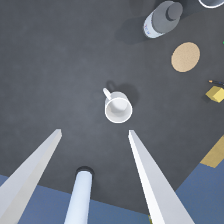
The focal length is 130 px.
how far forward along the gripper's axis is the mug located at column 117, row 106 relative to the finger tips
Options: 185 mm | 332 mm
332 mm
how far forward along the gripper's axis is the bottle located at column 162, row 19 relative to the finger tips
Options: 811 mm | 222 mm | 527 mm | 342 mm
222 mm
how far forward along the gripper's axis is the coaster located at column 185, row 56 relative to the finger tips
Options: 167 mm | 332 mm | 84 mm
332 mm
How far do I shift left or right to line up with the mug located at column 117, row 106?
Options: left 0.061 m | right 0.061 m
right 0.061 m
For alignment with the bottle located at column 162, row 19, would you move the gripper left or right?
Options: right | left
right
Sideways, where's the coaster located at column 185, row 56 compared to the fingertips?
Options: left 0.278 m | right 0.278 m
right 0.278 m
